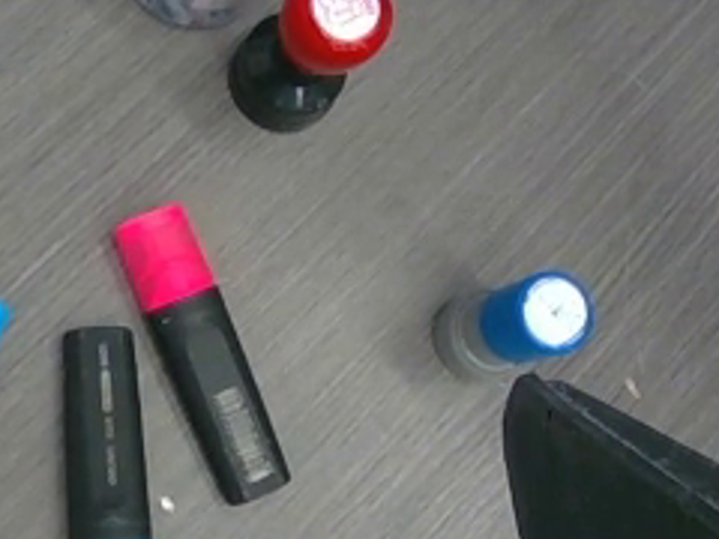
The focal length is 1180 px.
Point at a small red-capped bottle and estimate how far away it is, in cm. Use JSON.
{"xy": [298, 55], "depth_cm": 38.5}
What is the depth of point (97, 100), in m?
0.43
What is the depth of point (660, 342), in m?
0.46
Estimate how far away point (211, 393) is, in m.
0.40
